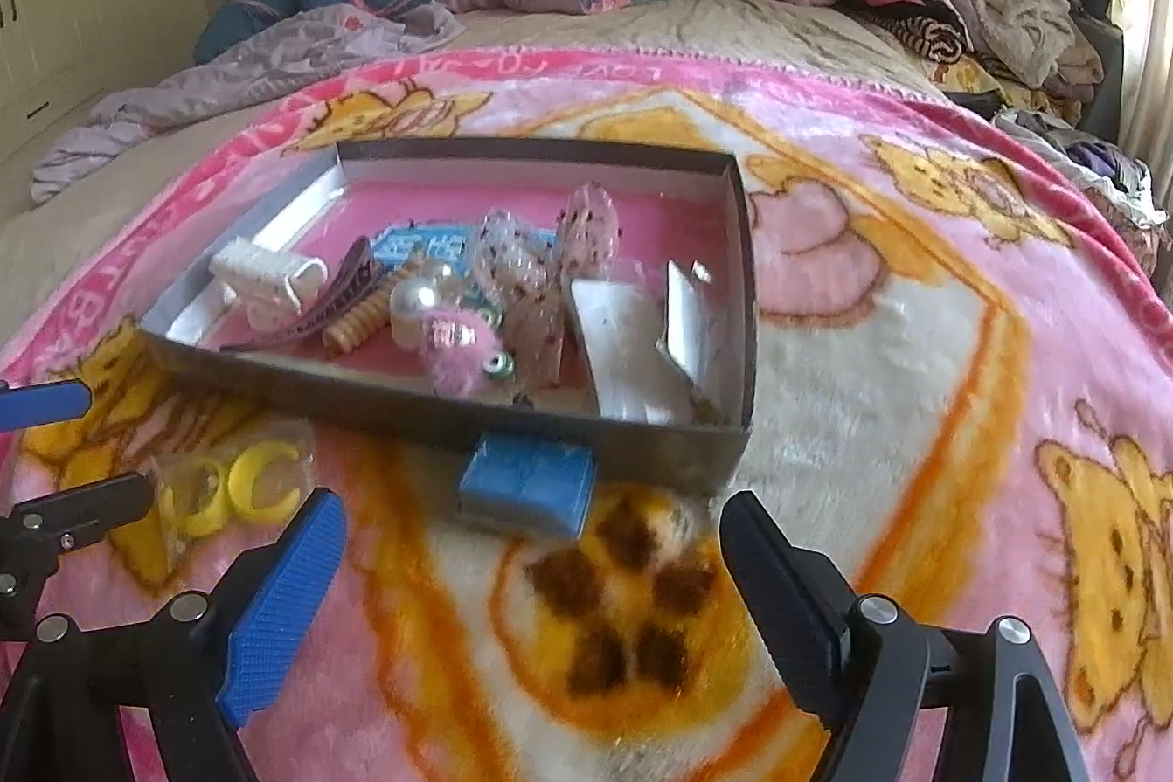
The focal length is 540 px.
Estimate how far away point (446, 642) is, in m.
0.159
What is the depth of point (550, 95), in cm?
50.8
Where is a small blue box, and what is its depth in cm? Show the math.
Position in the image: (528, 486)
Opposite edges: (461, 475), (591, 499)
Span in the image = √((591 - 461)² + (499 - 475)²) = 132 px
True span ≈ 4.4 cm
Depth = focal length · true span / span in the image = 540 · 4.4 / 132 = 18.0 cm
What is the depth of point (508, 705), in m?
0.145
